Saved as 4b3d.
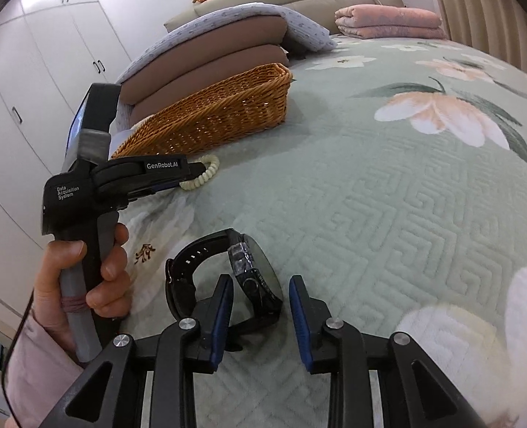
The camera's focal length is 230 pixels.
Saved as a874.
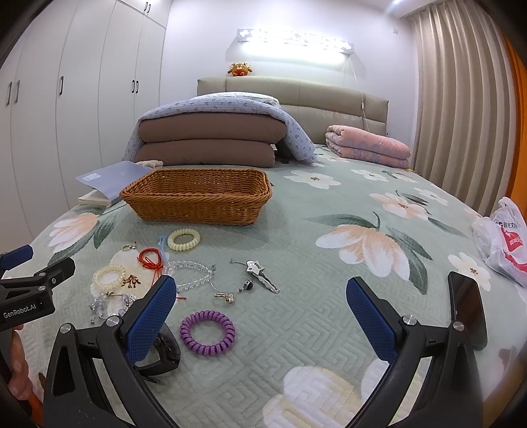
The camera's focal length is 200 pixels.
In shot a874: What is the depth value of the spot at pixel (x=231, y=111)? Seen from the camera, the spot at pixel (x=231, y=111) lies at a depth of 71.8 cm.
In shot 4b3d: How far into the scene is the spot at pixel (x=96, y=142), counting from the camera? The distance between the lens and the spot at pixel (x=96, y=142) is 12.2 cm.
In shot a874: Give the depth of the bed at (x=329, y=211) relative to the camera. Along the camera's viewing axis, the bed at (x=329, y=211) is 44.7 cm out.
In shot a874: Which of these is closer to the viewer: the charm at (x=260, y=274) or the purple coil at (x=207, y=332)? When the charm at (x=260, y=274) and the purple coil at (x=207, y=332) are compared by distance to the camera, the closer is the purple coil.
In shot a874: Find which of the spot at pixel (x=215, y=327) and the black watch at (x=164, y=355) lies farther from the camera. Comparing how far the spot at pixel (x=215, y=327) and the black watch at (x=164, y=355) are from the camera, the farther is the spot at pixel (x=215, y=327).
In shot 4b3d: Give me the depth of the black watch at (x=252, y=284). The black watch at (x=252, y=284) sits 10.5 cm from the camera.
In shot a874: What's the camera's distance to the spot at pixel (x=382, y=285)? The z-distance from the camera to the spot at pixel (x=382, y=285) is 23.7 cm.
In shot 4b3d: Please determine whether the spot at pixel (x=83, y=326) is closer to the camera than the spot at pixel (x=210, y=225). Yep.
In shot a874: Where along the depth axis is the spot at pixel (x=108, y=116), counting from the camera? The depth of the spot at pixel (x=108, y=116) is 107.1 cm.
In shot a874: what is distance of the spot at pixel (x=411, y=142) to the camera The distance from the camera to the spot at pixel (x=411, y=142) is 176.7 cm.
